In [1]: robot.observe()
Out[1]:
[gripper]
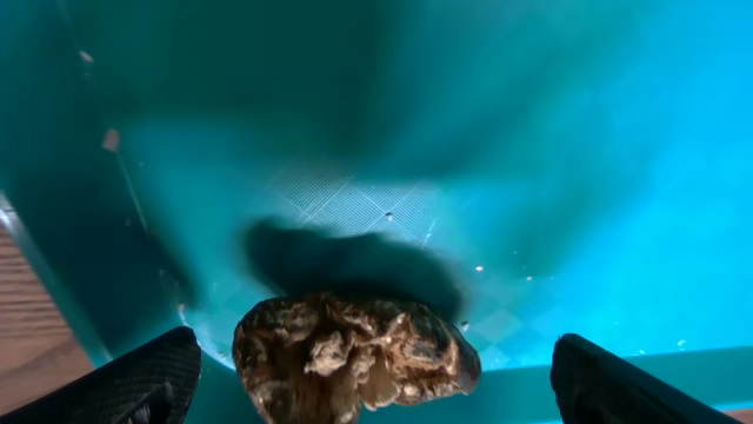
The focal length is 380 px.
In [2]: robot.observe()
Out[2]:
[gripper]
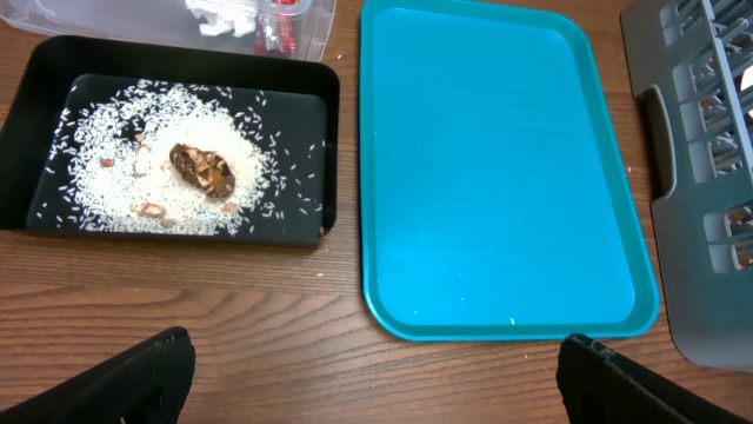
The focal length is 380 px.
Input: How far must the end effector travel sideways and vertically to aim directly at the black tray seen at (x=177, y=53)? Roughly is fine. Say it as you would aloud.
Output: left by seven inches / up by two inches
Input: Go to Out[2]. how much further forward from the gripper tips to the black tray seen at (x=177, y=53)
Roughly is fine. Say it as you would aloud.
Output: twelve inches
